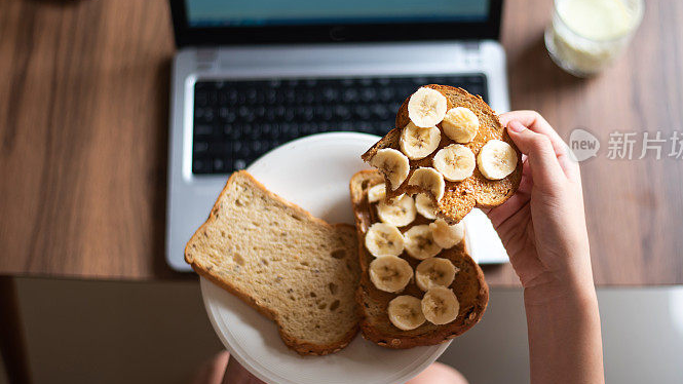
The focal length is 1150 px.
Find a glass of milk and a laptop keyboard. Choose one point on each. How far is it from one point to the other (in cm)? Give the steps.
Glass of milk: pixel (593, 20), depth ≈ 107.8 cm
Laptop keyboard: pixel (297, 113), depth ≈ 106.3 cm
Gap across the image ≈ 29.0 cm
Depth gap = 107.8 - 106.3 = 1.5 cm
Straight-line distance = √(gap across the image² + depth gap²) = √(29.0² + 1.5²) = 29.0 cm
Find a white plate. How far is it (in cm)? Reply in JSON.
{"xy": [260, 336], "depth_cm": 94.4}
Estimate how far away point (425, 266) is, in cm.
96.7
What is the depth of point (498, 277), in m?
1.01
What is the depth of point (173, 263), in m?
1.00
